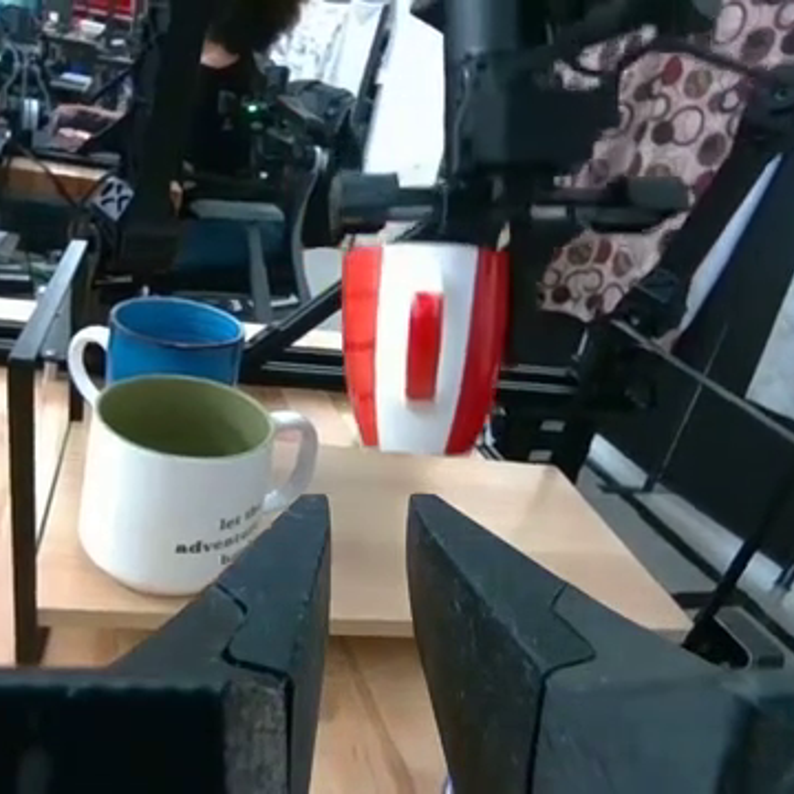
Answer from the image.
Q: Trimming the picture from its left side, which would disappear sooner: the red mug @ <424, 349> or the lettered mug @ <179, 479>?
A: the lettered mug
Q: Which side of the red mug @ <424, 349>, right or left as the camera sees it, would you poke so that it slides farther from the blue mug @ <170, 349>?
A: left
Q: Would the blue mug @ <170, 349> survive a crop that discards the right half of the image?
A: yes
